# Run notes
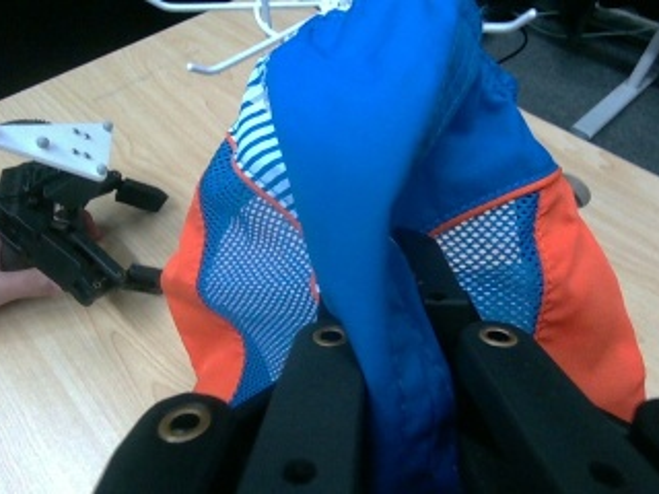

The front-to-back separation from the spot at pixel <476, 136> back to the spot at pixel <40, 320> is twenty-four centimetres.
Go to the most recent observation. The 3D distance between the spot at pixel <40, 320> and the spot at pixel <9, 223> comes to nine centimetres.
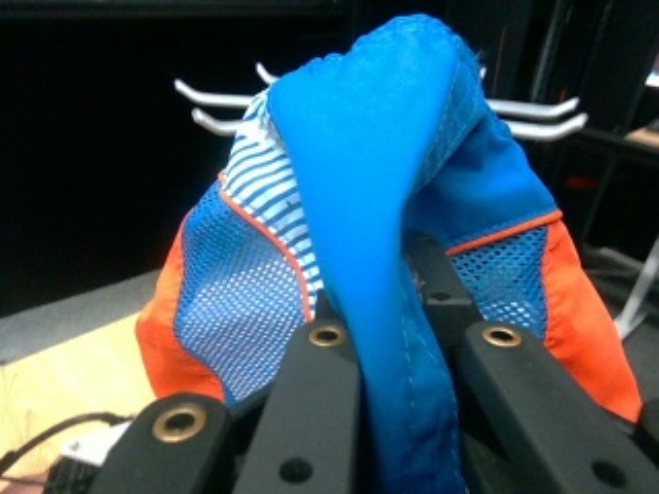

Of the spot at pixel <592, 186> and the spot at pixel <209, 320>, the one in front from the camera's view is the spot at pixel <209, 320>.
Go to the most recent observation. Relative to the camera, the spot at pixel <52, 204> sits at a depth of one hundred thirty-eight centimetres.
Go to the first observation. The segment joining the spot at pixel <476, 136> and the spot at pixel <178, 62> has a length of fifty-six centimetres.
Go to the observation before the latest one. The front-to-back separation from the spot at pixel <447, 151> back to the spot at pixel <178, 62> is forty-six centimetres.
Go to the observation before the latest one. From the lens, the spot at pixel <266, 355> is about eleven centimetres away.
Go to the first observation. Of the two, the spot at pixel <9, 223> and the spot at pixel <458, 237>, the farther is the spot at pixel <9, 223>.
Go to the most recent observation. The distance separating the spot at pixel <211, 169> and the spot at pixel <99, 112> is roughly forty-three centimetres.
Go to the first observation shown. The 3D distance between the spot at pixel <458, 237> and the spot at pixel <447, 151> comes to two centimetres.
